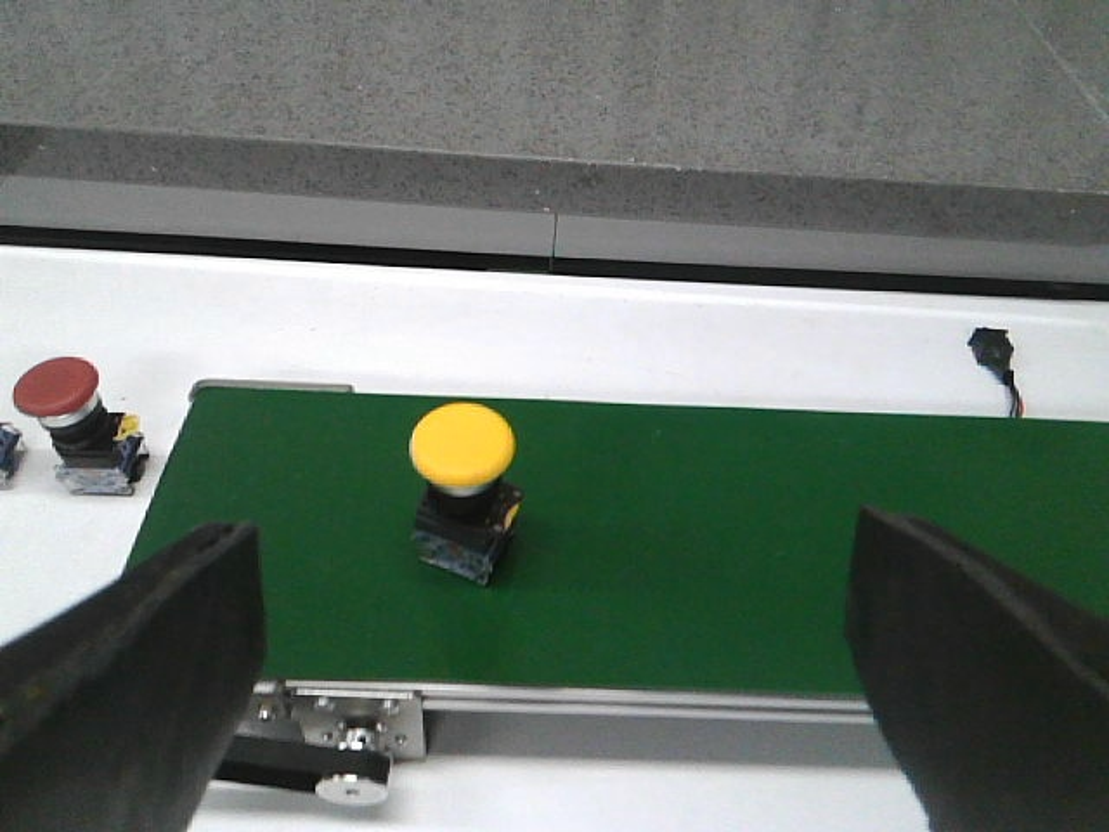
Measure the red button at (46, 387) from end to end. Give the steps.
Physical span ~ 3.7 cm
Edges: (14, 387), (96, 387)
Apparent span = 96 - 14 = 82 px
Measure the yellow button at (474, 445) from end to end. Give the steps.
Physical span ~ 3.6 cm
Edges: (411, 445), (513, 445)
Apparent span = 513 - 411 = 102 px
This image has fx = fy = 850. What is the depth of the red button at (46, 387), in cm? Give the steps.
Depth = focal length * physical span / apparent span = 850 * 3.7 / 82 = 38.4 cm
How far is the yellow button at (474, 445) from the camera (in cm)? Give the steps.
Depth = focal length * physical span / apparent span = 850 * 3.6 / 102 = 30.0 cm
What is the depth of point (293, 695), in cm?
32.2
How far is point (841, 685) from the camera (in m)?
0.330
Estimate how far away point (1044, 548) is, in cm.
37.9
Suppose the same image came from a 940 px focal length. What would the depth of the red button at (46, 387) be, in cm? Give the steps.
Depth = focal length * physical span / apparent span = 940 * 3.7 / 82 = 42.4 cm
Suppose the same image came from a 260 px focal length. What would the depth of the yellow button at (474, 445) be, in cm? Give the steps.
Depth = focal length * physical span / apparent span = 260 * 3.6 / 102 = 9.2 cm
